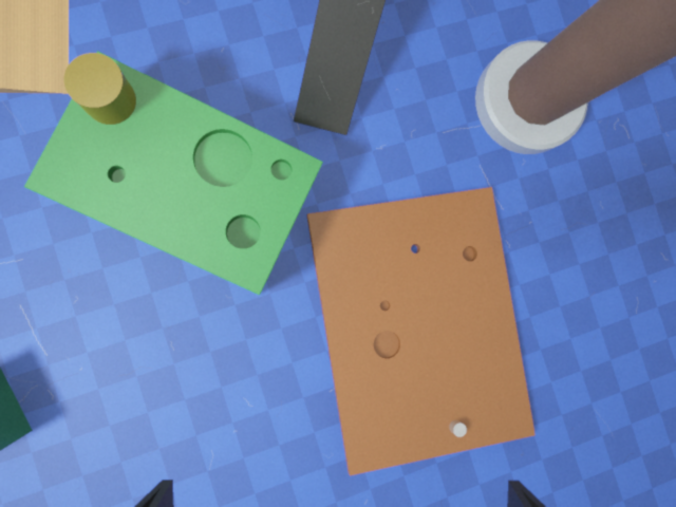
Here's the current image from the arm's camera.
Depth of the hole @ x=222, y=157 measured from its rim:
0.4 inches
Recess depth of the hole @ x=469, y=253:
0.3 inches
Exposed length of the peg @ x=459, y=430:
0.4 inches
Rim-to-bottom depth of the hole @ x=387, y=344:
0.2 inches
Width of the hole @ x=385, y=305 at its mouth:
0.3 inches
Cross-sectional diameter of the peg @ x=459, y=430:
0.4 inches
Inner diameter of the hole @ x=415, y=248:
0.3 inches
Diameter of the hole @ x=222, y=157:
1.5 inches
